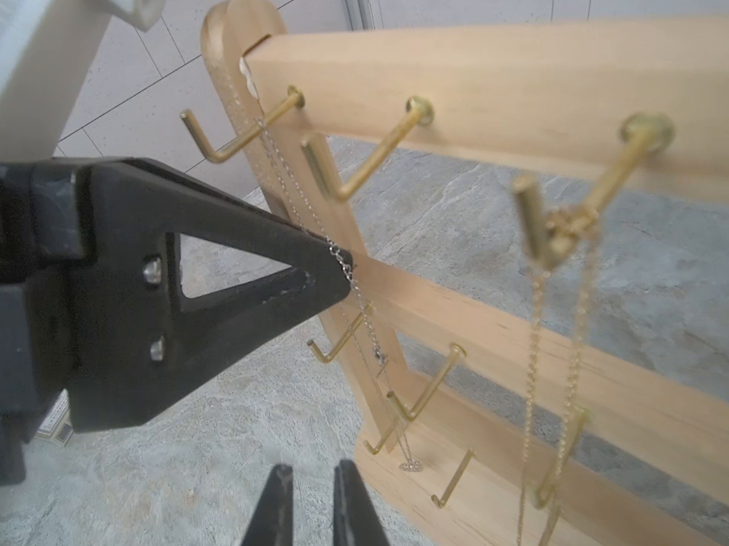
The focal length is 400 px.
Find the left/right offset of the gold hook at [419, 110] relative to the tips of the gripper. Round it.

2 centimetres to the right

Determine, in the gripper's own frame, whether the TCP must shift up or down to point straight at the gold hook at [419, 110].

up

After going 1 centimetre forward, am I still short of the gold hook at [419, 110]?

yes

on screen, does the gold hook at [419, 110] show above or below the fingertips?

above

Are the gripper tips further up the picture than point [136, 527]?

yes

